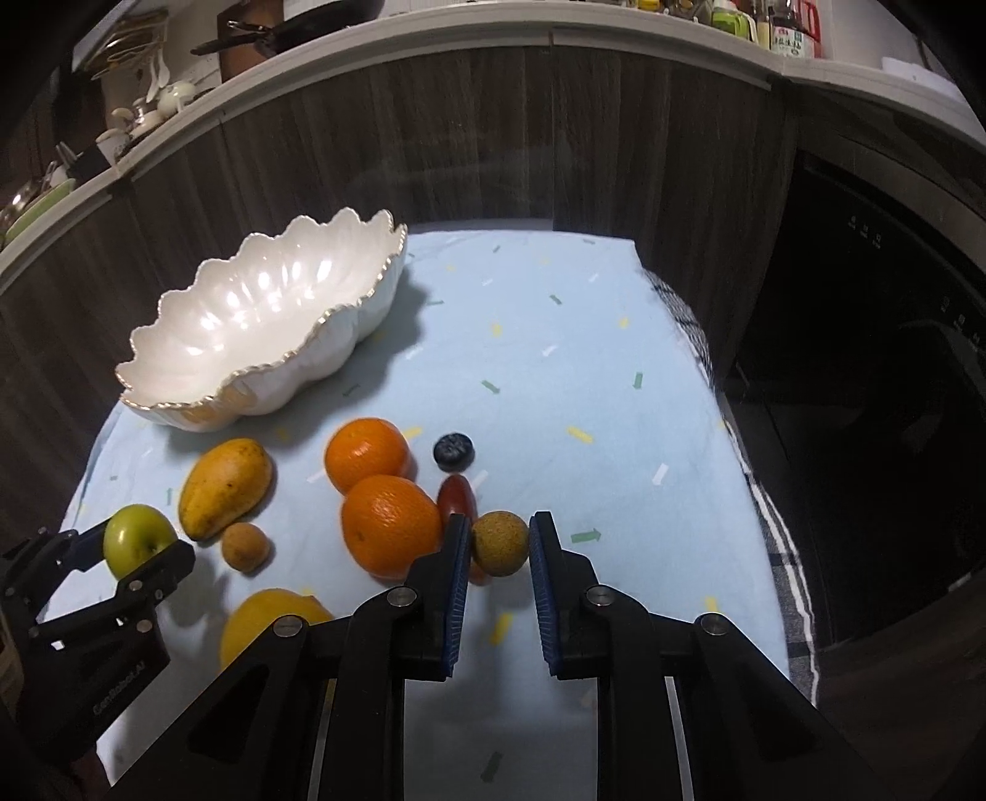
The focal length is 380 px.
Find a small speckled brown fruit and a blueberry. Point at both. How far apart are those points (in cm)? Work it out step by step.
Small speckled brown fruit: at (498, 535), depth: about 12.4 cm
Blueberry: at (453, 451), depth: about 19.9 cm
Difference across the image: about 3.3 cm
Depth difference = 19.9 - 12.4 = 7.5 cm
Total distance = sqrt(difference across the image^2 + depth difference^2) = sqrt(3.3^2 + 7.5^2) = 8.2 cm
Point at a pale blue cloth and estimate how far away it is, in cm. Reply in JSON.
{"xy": [559, 424], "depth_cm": 21.6}
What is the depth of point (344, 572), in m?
0.17
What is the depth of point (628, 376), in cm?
23.4
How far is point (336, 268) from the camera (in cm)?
34.2
